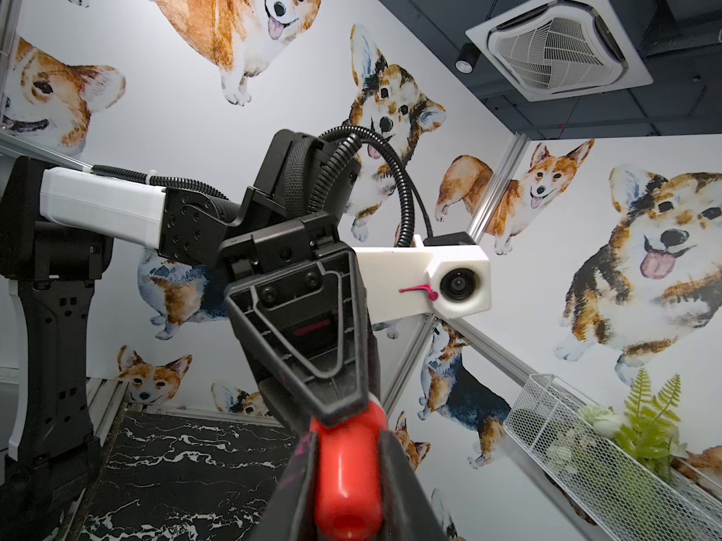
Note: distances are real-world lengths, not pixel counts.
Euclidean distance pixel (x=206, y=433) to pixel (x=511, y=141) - 102.7 cm
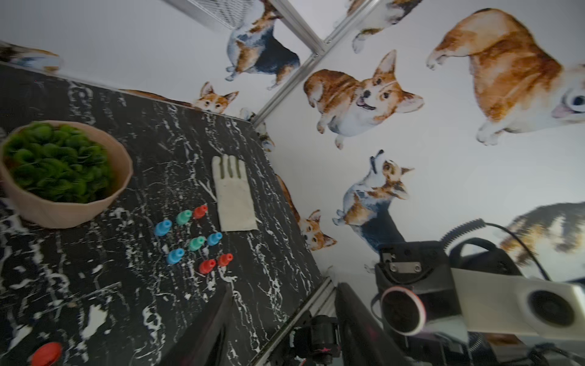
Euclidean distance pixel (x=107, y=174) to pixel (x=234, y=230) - 32.0 cm
